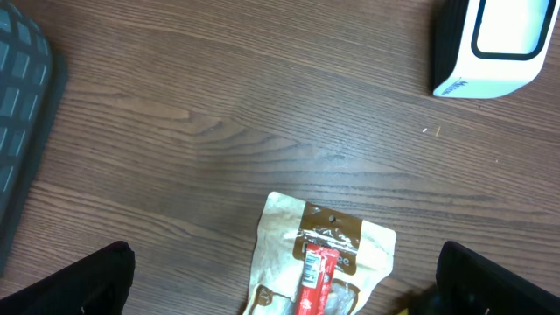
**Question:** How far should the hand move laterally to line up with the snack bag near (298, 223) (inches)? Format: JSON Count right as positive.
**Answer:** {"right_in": 0.8}

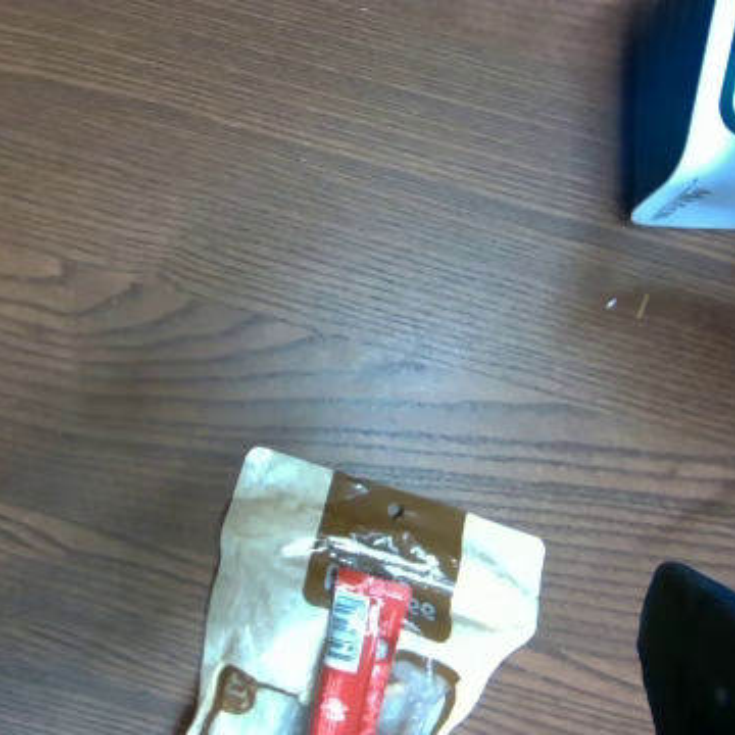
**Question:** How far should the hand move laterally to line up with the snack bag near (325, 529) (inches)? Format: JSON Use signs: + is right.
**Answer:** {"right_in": 0.9}

